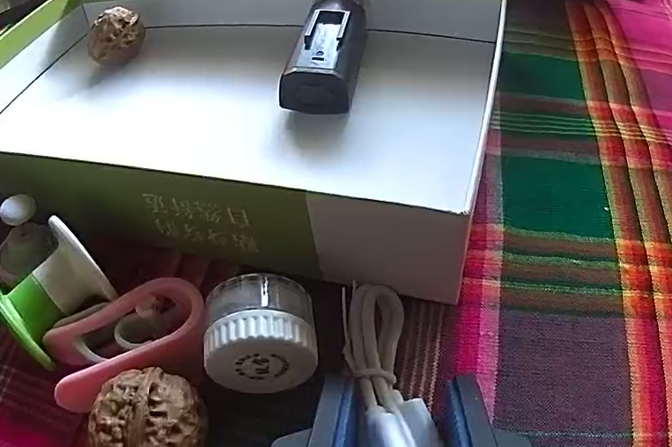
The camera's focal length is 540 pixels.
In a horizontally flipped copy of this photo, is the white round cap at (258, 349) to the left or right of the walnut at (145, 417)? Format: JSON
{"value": "left"}
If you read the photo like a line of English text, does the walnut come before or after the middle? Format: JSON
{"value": "before"}
